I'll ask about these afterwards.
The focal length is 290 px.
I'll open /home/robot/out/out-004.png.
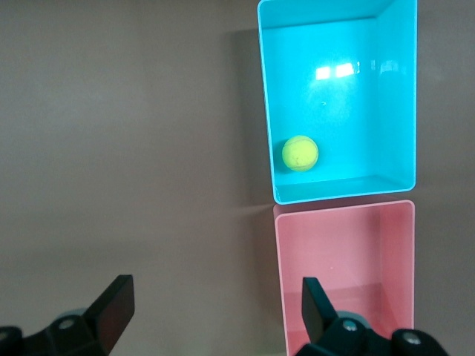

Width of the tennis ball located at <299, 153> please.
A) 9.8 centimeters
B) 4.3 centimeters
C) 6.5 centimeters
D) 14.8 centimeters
C
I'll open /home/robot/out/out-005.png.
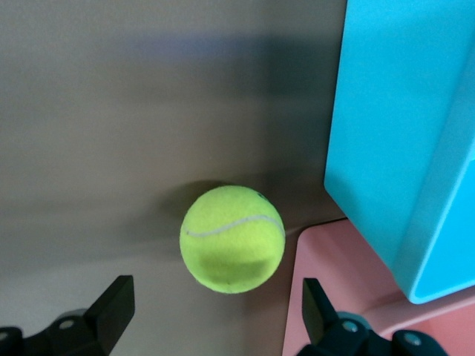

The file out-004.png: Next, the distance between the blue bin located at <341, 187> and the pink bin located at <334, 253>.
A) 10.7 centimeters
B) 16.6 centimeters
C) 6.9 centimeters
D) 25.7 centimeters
B
